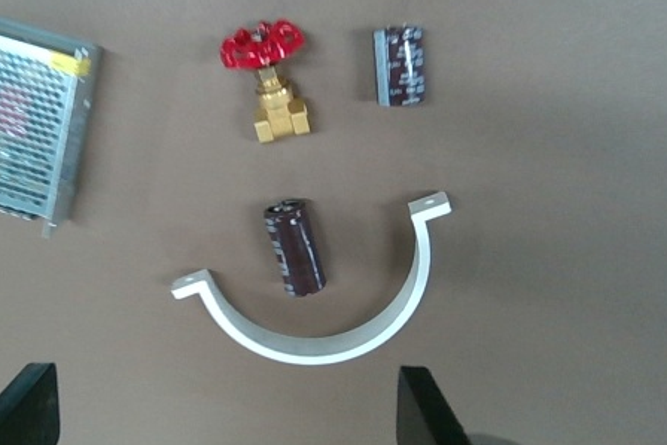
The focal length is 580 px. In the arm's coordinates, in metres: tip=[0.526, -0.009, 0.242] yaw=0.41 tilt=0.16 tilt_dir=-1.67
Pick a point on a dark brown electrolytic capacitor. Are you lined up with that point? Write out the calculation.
Dark brown electrolytic capacitor: at (286, 218)
Spot straight below the gripper: (277, 186)
Offset right in the picture ~ 0.008 m
Offset up in the picture ~ -0.015 m
Picture right, in the arm's axes = (cos(yaw), sin(yaw)) = (cos(0.41), sin(0.41)) = (0.917, 0.399)
Picture up, in the arm's axes = (-sin(yaw), cos(yaw)) = (-0.399, 0.917)
Move = offset right * picture right + offset up * picture up = 0.008 * (0.917, 0.399) + (-0.015) * (-0.399, 0.917) = (0.013, -0.011) m
Target = tip + move = (0.526, -0.009) + (0.013, -0.011) = (0.539, -0.020) m
Distance to move = sqrt(0.013**2 + (-0.011)**2) = 0.017 m
Lined up (within 0.02 m)? 0.017 < 0.02, so yes
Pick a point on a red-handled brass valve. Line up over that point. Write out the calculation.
Red-handled brass valve: at (253, 49)
Spot straight below the gripper: (277, 186)
Offset right in the picture ~ -0.010 m
Offset up in the picture ~ 0.095 m
Picture right, in the arm's axes = (cos(yaw), sin(yaw)) = (cos(0.41), sin(0.41)) = (0.917, 0.399)
Picture up, in the arm's axes = (-sin(yaw), cos(yaw)) = (-0.399, 0.917)
Move = offset right * picture right + offset up * picture up = -0.010 * (0.917, 0.399) + 0.095 * (-0.399, 0.917) = (-0.047, 0.083) m
Target = tip + move = (0.526, -0.009) + (-0.047, 0.083) = (0.479, 0.074) m
Distance to move = sqrt((-0.047)**2 + 0.083**2) = 0.095 m
Lined up to begin with (within 0.02 m)? 0.095 >= 0.02, so no
